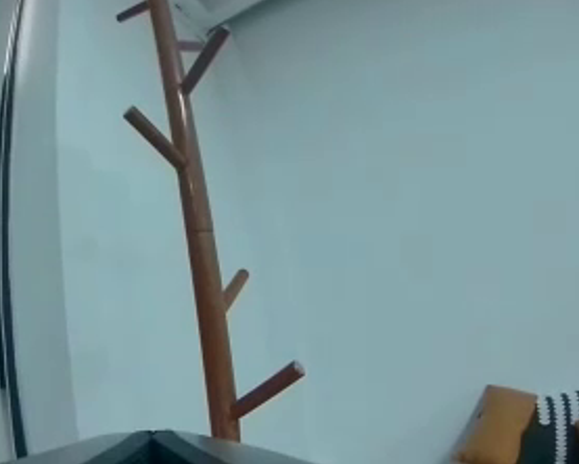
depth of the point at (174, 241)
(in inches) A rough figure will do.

33 in

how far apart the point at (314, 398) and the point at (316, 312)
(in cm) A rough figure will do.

37 cm

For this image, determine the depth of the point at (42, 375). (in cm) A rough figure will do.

45 cm

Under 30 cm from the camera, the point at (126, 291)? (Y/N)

N

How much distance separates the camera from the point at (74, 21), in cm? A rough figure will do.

62 cm

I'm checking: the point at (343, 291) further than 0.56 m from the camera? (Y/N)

Y

